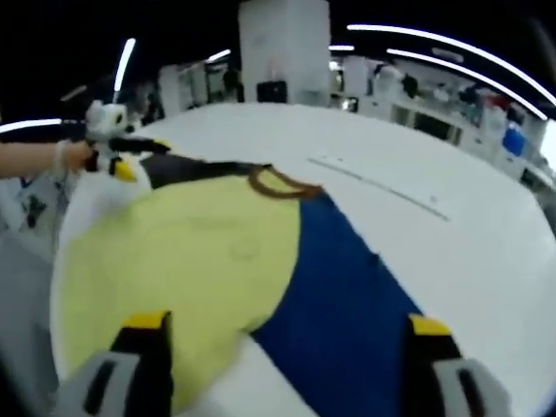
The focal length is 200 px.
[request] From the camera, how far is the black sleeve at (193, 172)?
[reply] 0.398 m.
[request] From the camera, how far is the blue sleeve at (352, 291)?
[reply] 0.168 m.
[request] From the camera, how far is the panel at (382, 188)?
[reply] 0.313 m.
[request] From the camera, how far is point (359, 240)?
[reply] 0.219 m.
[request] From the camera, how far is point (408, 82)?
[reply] 3.726 m.
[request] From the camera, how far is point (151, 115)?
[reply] 4.251 m.
